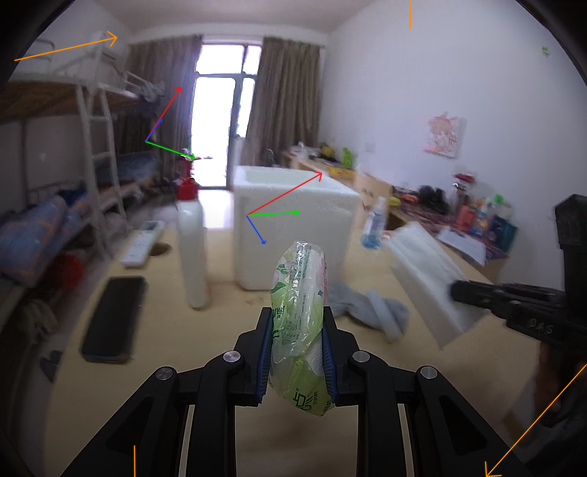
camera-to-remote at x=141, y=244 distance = 0.376 metres
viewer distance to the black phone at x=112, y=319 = 0.219 metres
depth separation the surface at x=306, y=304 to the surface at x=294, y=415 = 0.077 metres
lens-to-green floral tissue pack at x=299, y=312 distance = 0.103 metres
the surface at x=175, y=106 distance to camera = 2.520 metres
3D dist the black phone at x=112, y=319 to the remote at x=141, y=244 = 0.200 metres
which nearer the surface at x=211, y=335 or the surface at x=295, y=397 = the surface at x=295, y=397
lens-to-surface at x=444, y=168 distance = 1.205 metres
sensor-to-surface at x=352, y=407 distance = 0.193 metres
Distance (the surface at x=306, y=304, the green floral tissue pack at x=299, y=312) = 0.005 metres
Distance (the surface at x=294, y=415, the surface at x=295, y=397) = 0.129 metres
